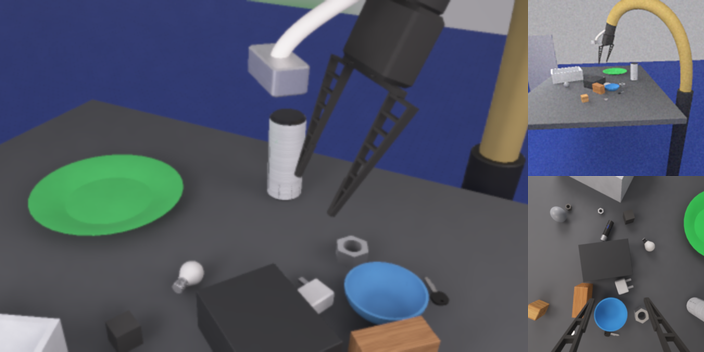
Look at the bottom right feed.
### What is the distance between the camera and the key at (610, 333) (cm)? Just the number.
27.7

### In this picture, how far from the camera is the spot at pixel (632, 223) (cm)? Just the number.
28.5

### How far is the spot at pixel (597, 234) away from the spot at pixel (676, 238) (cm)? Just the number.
25.9

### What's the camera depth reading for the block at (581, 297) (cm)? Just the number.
23.2

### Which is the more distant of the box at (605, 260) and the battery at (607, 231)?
battery

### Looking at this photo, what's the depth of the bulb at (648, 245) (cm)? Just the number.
25.7

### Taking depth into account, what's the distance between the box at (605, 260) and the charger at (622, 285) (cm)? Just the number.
9.3

